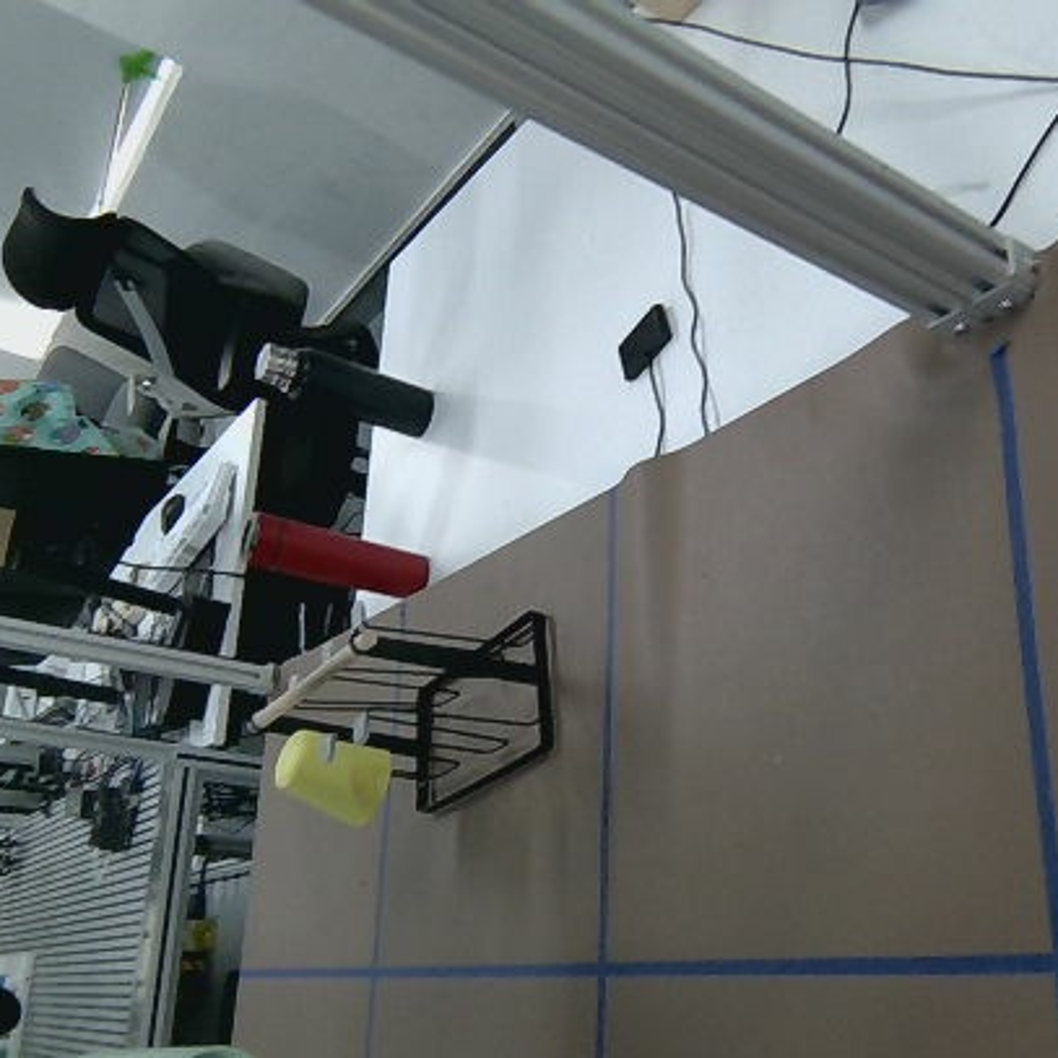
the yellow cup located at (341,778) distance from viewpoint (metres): 1.078
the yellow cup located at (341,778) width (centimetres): 6.3
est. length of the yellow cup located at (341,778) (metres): 0.097
